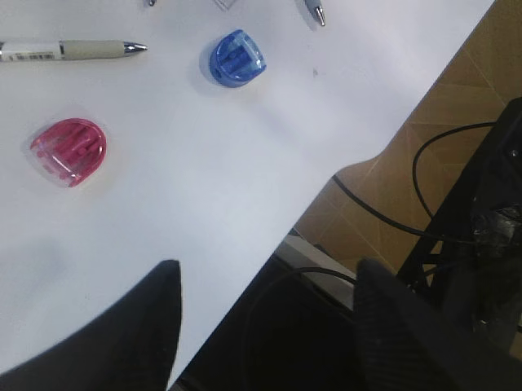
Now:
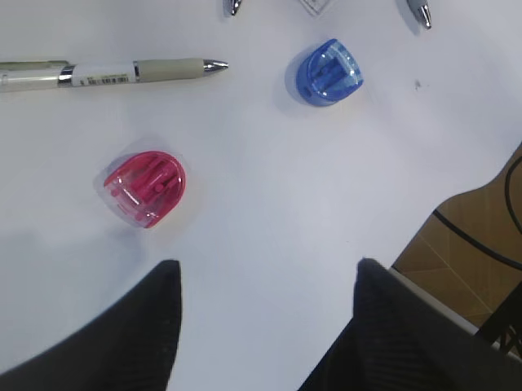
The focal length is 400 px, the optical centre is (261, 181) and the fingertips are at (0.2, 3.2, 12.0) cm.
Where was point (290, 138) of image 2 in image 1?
[203, 113]
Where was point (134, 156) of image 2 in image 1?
[58, 123]
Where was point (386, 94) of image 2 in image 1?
[287, 79]
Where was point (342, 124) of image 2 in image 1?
[250, 102]
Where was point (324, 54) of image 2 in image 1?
[232, 42]
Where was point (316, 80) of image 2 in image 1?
[225, 63]
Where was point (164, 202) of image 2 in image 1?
[86, 164]
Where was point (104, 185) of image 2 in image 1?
[30, 148]
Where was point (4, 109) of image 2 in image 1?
out of view
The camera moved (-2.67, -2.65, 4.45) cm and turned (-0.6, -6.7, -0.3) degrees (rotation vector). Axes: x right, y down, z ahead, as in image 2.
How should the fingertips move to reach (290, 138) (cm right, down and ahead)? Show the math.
In image 1: (203, 113)
Lens distortion: small
With the camera's turn undone = (203, 113) rotated by (0.6, 6.7, 0.3) degrees = (250, 109)
Parallax in x = 250 - 290 = -40 px
Pixels from centre = 250 - 261 = -11 px
Depth = (focal length × move right - pixels from centre × move ahead) / parallax = (400 × (-2.67) - (-11) × 4.45) / (-40) = (-1068 - (-48.95)) / (-40) = -1019.05 / (-40) = 25.5 cm
Right of the camera = (x - centre x) × depth / focal length = (290 - 261) × 25.5 / 400 = 1.8 cm
Down from the camera = (y - centre y) × depth / focal length = (138 - 181) × 25.5 / 400 = -2.7 cm
From the fingertips = (right, down, depth) - fingertips = (1.8, -2.7, 25.5) - (0.2, 3.2, 12.0) = (1.6, -5.9, 13.5) cm
Is that point where the fingertips would close? no
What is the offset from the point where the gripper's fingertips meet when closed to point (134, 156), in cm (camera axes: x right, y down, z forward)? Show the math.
In image 1: (58, 123)
Lens distortion: small
With the camera's turn undone = (58, 123) rotated by (0.6, 6.7, 0.3) degrees = (114, 121)
Parallax in y = 121 - 156 = -35 px
Pixels from centre = 121 - 181 = -60 px
Depth = (focal length × move down - pixels from centre × move ahead) / parallax = (400 × (-2.65) - (-60) × 4.45) / (-35) = (-1060 - (-267)) / (-35) = -793 / (-35) = 22.7 cm
Right of the camera = (x - centre x) × depth / focal length = (134 - 261) × 22.7 / 400 = -7.2 cm
Down from the camera = (y - centre y) × depth / focal length = (156 - 181) × 22.7 / 400 = -1.4 cm
From the fingertips = (right, down, depth) - fingertips = (-7.2, -1.4, 22.7) - (0.2, 3.2, 12.0) = (-7.4, -4.6, 10.7) cm
Is that point where the fingertips would close? no
